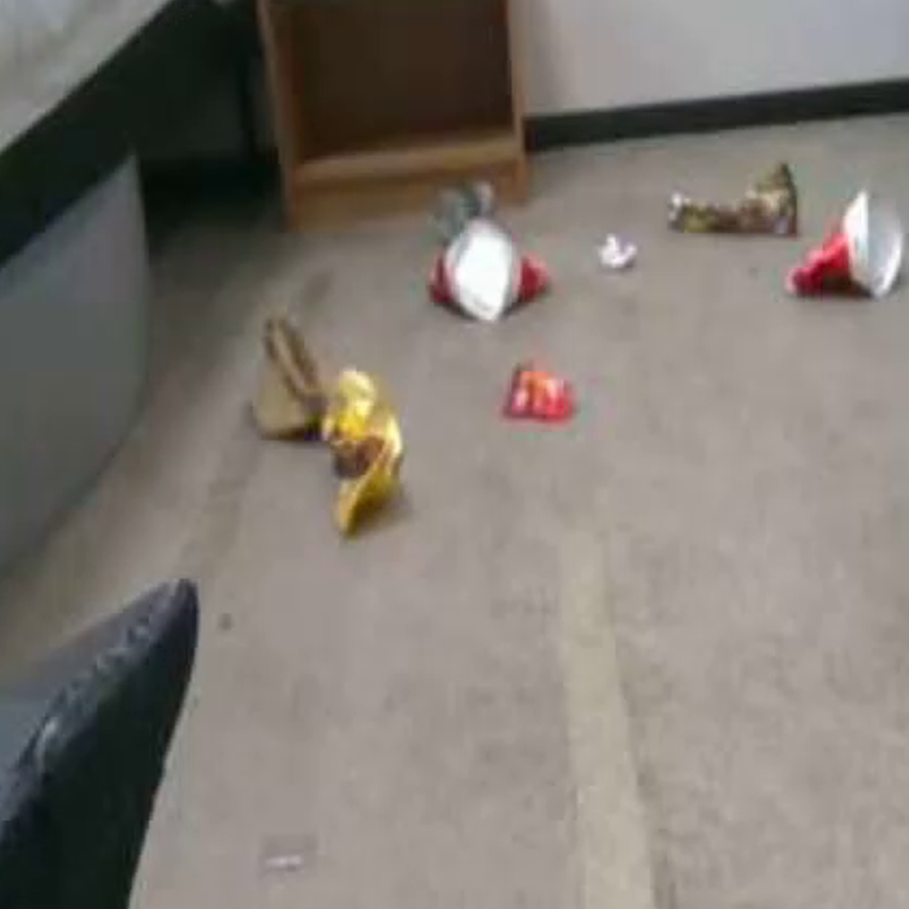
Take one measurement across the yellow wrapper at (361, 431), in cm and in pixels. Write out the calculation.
Physical size ≈ 13.2 cm
Edges: (352, 371), (373, 510)
Size in pixels = √((373 - 352)² + (510 - 371)²) = 141 px
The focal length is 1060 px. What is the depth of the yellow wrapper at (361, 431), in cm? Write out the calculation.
Depth = focal length · physical size / size in pixels = 1060 · 13.2 / 141 = 99.2 cm
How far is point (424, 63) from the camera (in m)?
1.767
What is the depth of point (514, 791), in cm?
64.7
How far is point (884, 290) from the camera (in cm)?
124.2
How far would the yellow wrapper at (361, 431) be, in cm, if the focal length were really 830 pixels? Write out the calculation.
Depth = focal length · physical size / size in pixels = 830 · 13.2 / 141 = 77.7 cm
